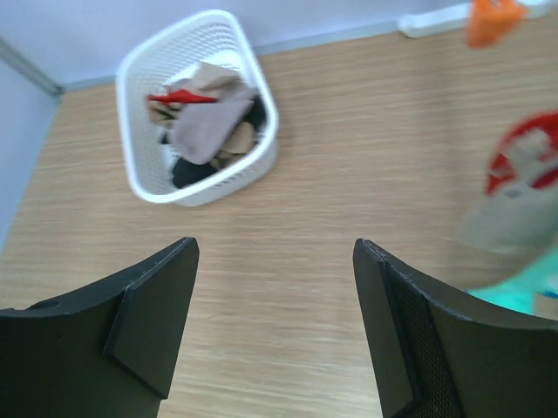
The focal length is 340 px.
Input: depth of the point at (541, 26)
Measure in millimeters. A rough figure will do.
Output: 493 mm
Input: distance from camera to the point at (409, 397), in millimeters? A rough figure will do.
Output: 88 mm
Input: How far away does the point at (187, 317) sit from the point where this was shot, in millimeters? A rough figure will do.
Output: 488 mm
Input: What's the z-distance of the point at (451, 84) from the camera, in millimeters? A rough figure will do.
Output: 502 mm
